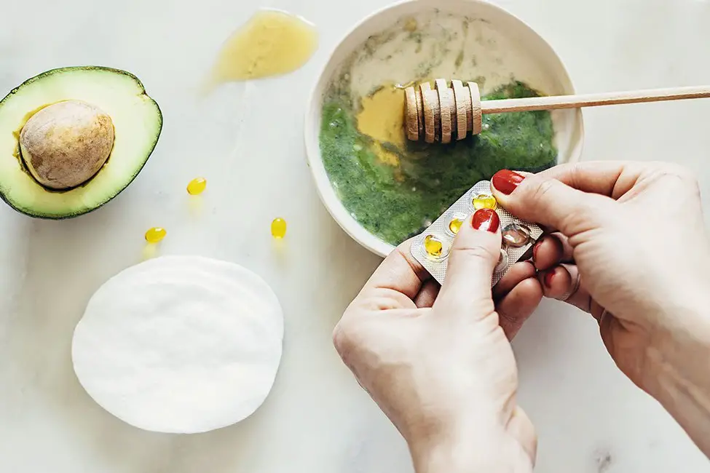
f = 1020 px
From the yellow honey smear at pixel (266, 47) to the blister pack at pixel (456, 217) it is 13.6 cm.
The true width of the white cotton pad at pixel (180, 343) is 9.7 cm.
In the real world, the longest dimension of the yellow honey smear at pixel (266, 47) is about 5.2 cm.
